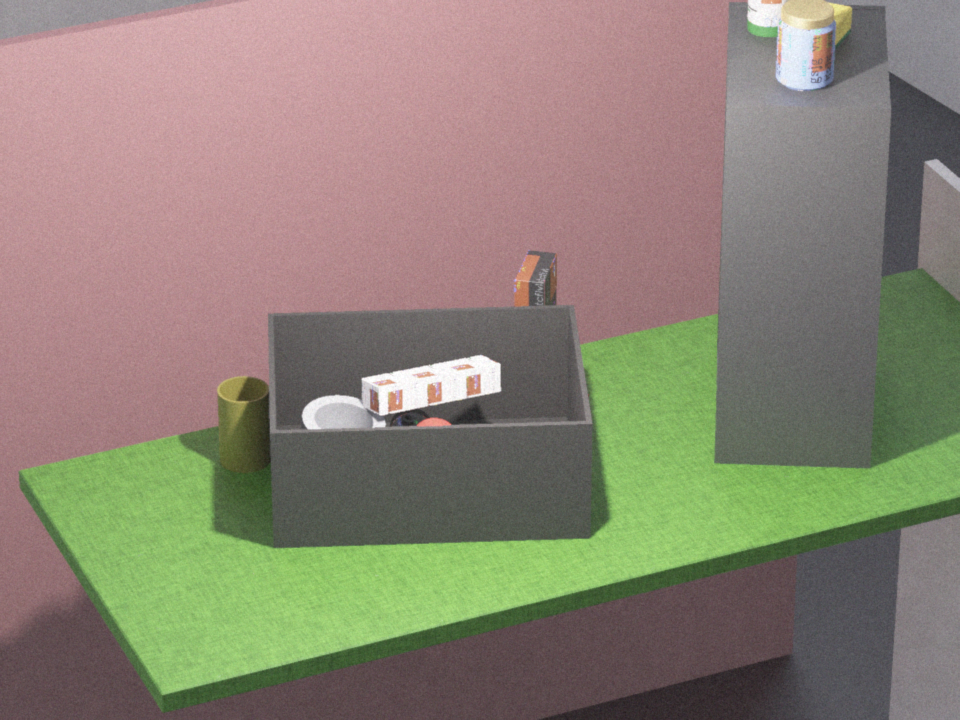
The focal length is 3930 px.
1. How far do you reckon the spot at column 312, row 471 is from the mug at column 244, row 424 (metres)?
0.20
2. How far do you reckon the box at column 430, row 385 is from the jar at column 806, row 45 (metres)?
0.65
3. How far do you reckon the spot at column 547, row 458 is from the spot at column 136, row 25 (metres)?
0.88
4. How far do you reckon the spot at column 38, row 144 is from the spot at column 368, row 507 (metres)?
0.76
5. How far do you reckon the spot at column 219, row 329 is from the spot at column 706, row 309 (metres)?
0.79
